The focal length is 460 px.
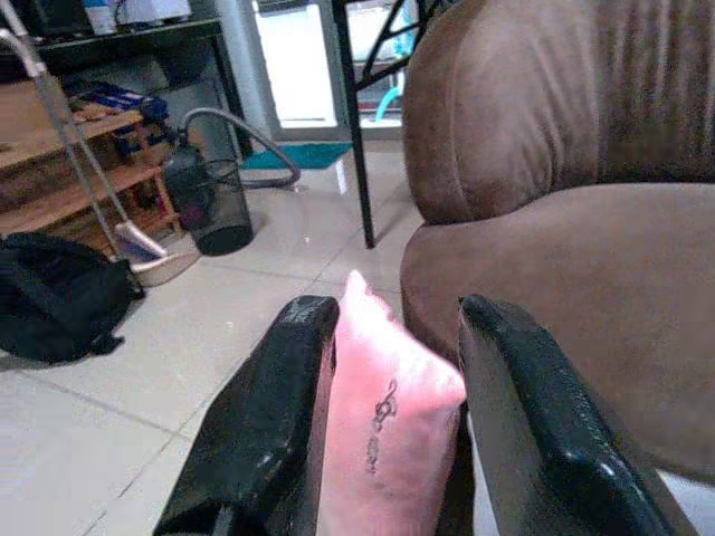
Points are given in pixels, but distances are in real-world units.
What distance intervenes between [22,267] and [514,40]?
1058 millimetres

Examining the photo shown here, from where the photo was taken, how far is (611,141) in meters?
0.690

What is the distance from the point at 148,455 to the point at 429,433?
632 millimetres

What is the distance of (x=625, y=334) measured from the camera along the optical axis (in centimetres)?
40.9

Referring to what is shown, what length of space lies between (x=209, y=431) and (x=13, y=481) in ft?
3.453

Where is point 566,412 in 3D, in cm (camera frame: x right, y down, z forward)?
(2.8, 2.0, 6.2)

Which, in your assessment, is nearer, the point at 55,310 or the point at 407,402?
the point at 407,402

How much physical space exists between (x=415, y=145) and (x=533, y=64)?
0.209m

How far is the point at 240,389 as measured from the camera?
0.221 ft

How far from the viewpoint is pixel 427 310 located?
0.539 meters

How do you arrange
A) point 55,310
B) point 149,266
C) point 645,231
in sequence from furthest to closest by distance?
point 149,266
point 55,310
point 645,231

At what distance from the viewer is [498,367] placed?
7.6 cm

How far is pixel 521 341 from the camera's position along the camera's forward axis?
76 millimetres

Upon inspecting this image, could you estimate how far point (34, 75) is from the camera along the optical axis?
1030 mm

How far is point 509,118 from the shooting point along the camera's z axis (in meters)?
0.628

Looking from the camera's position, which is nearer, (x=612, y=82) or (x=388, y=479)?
(x=388, y=479)

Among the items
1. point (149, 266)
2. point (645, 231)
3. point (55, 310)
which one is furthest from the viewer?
point (149, 266)

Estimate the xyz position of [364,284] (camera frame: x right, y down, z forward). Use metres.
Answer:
(0.002, 0.021, 0.615)

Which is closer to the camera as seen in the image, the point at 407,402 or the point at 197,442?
the point at 197,442

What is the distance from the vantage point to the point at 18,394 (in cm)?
102.2

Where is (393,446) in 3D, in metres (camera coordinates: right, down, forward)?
(0.032, 0.184, 0.470)

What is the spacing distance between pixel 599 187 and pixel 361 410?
50.1cm

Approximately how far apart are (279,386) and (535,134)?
0.684m
